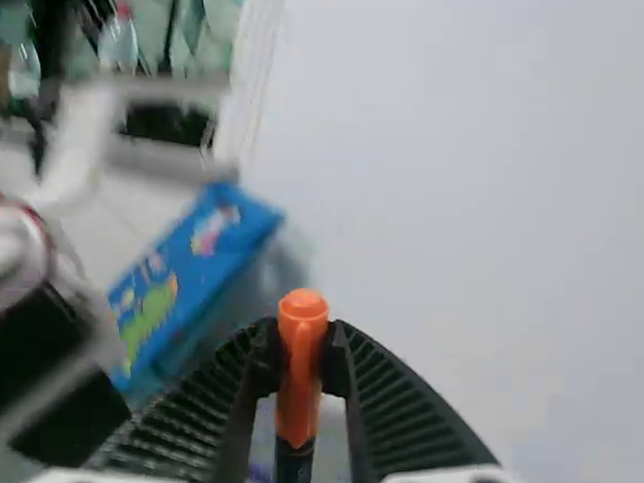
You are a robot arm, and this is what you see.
Input: What is the distance between the camera and point column 134, row 39?
Output: It's about 94.2 cm away.
Input: Point column 151, row 418 vs point column 540, row 312, which is nearer the lens?
Output: Pretty sure it's point column 151, row 418.
Input: Which is the closer of the two, point column 462, row 228 or point column 635, row 395?
Output: The nearer one is point column 635, row 395.
Input: Distance between point column 635, row 395 and point column 210, row 216 please
Output: Looks like 49.2 cm.
Input: Point column 210, row 216 is how far from the camera?
Output: I'd say 63.6 cm.
Input: Point column 364, row 278 is how far from the camera?
Output: 56.2 cm.
